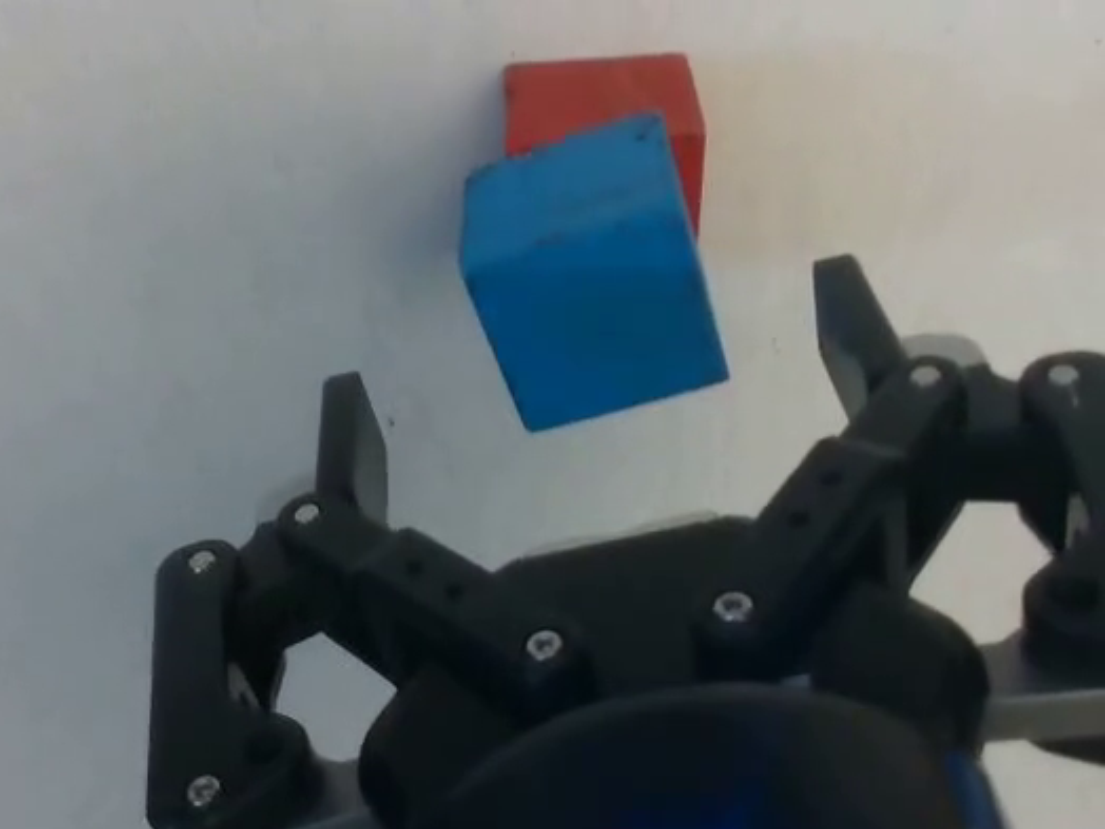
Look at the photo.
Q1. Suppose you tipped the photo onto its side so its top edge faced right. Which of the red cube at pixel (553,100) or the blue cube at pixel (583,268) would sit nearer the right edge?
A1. the red cube

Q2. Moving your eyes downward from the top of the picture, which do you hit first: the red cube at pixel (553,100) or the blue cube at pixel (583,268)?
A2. the red cube

